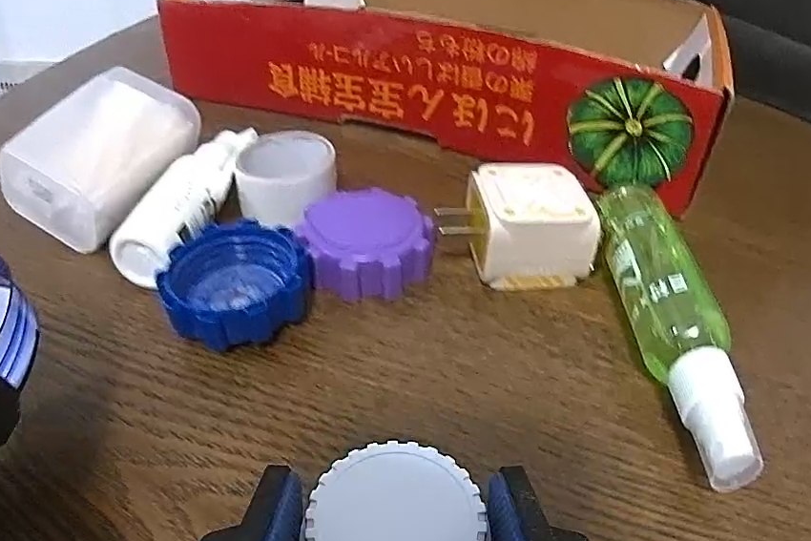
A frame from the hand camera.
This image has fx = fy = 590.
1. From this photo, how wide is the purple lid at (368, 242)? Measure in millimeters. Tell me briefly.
My estimate is 47 mm.
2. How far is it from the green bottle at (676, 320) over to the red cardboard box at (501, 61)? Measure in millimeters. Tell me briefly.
They're about 145 mm apart.
